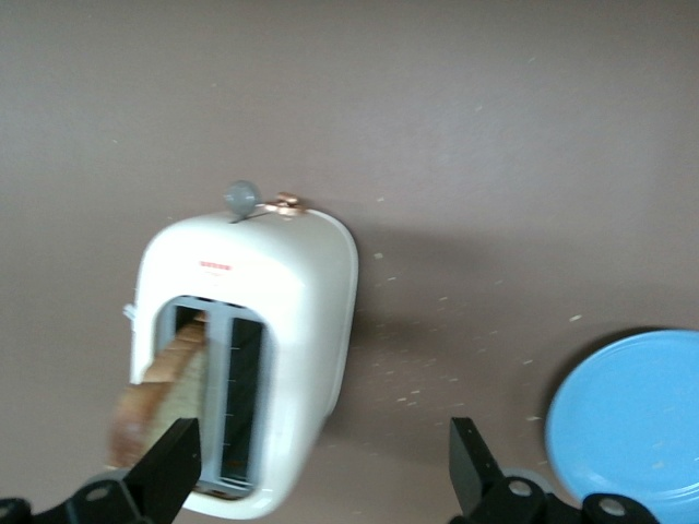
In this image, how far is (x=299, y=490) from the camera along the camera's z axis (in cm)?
48.6

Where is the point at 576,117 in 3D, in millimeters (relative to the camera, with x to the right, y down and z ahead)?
(195, -130, 367)

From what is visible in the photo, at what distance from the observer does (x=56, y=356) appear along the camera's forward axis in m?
0.51

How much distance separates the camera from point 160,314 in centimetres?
28.9

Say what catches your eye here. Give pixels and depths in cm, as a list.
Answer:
- white toaster [283, 316]: 27.1 cm
- blue plate [632, 420]: 40.1 cm

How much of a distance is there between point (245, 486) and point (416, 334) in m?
0.21

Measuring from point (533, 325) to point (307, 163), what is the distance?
0.885ft

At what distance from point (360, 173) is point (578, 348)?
0.27 metres

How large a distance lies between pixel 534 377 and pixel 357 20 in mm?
378

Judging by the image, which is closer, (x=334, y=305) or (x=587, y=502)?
(x=587, y=502)

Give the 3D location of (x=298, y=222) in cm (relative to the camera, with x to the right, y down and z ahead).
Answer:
(-4.4, -3.6, 34.2)

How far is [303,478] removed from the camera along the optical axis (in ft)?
1.58

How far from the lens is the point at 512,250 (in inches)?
15.63

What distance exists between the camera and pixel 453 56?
0.37 meters

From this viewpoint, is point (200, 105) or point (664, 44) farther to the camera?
point (200, 105)

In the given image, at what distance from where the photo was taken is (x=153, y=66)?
419 millimetres

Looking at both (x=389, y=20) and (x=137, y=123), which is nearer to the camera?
(x=389, y=20)

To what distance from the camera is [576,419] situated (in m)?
0.41
